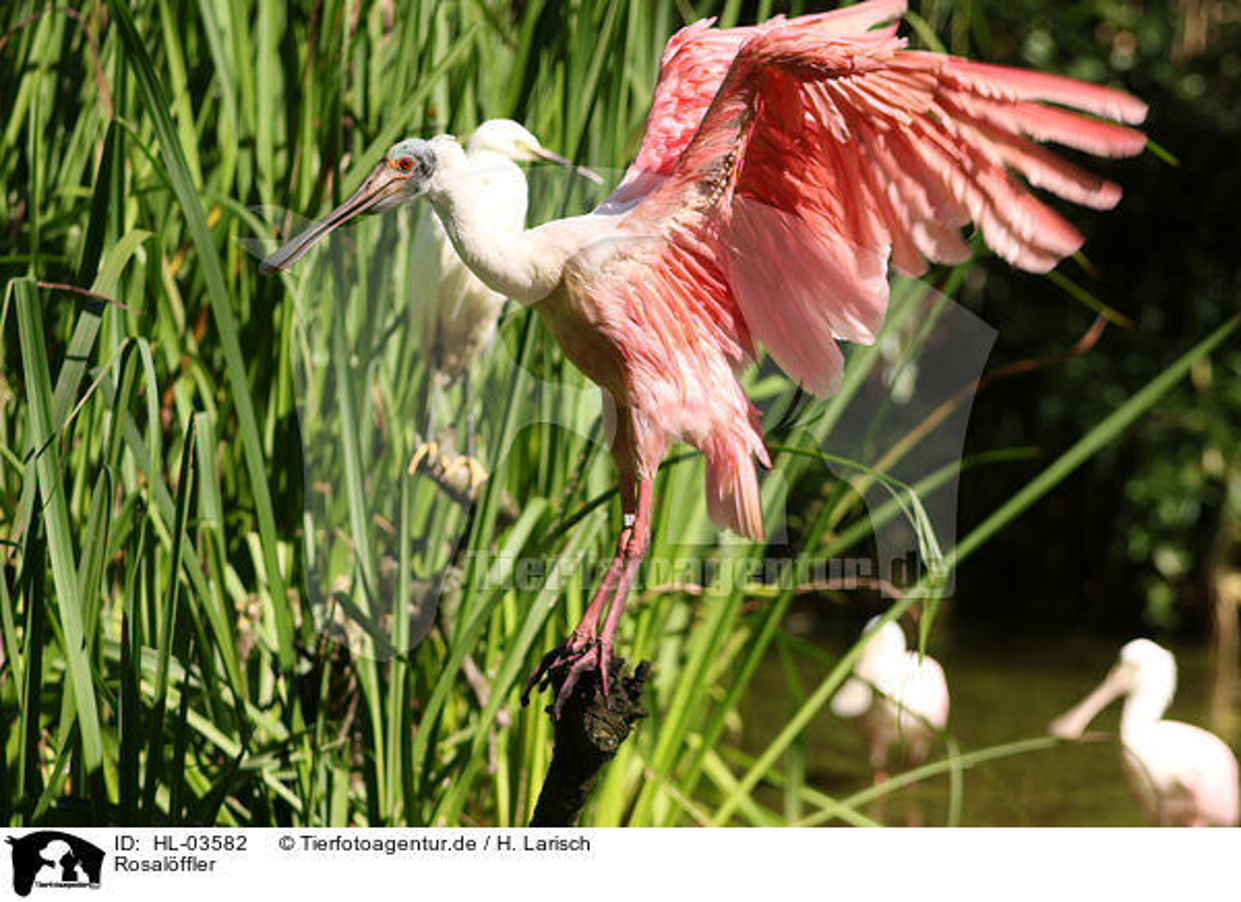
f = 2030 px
Prompt: Depth to the blurred pink bird in background @ (1161, 745), please. No need to be exact. Write numbers in words.
Response: three hundred seventy-seven centimetres

